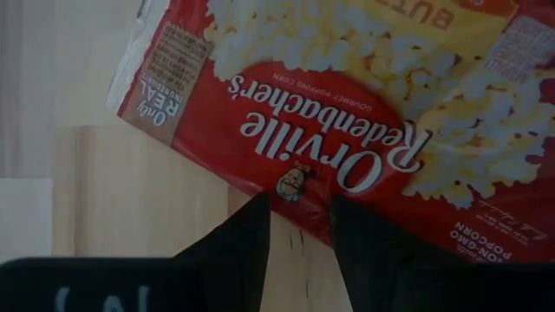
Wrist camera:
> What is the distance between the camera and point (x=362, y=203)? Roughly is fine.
Approximately 4in.
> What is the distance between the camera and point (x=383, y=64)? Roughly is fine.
Approximately 3in.
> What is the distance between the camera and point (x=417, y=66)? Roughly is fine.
Approximately 3in.
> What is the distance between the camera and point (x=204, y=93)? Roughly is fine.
Approximately 4in.
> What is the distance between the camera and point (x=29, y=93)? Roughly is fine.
Approximately 5in.
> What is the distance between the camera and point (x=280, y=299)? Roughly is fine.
Approximately 4in.
